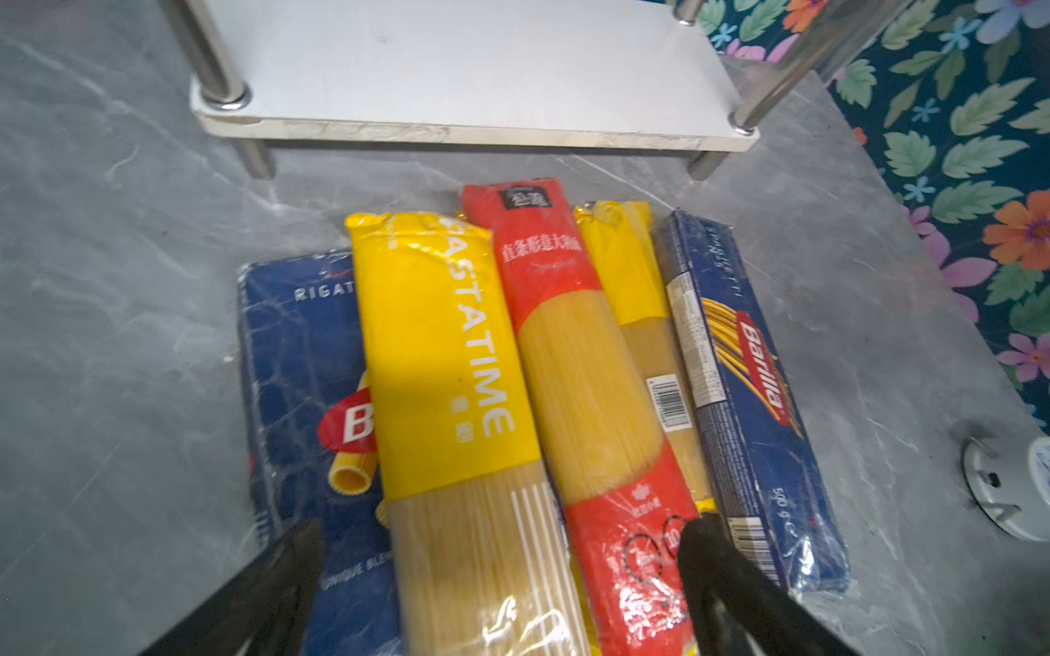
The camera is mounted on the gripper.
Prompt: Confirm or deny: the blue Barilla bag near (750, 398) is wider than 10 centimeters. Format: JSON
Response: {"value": false}

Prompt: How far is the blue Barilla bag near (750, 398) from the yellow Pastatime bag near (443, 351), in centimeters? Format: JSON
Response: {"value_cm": 21.0}

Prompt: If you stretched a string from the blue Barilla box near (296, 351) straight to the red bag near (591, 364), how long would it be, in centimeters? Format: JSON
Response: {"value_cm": 17.1}

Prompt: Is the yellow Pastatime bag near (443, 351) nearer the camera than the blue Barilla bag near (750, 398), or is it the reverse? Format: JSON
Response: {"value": "yellow Pastatime bag"}

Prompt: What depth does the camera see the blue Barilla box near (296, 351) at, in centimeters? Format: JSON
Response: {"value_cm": 20.3}

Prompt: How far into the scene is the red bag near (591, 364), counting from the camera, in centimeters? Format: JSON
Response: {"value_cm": 22.8}

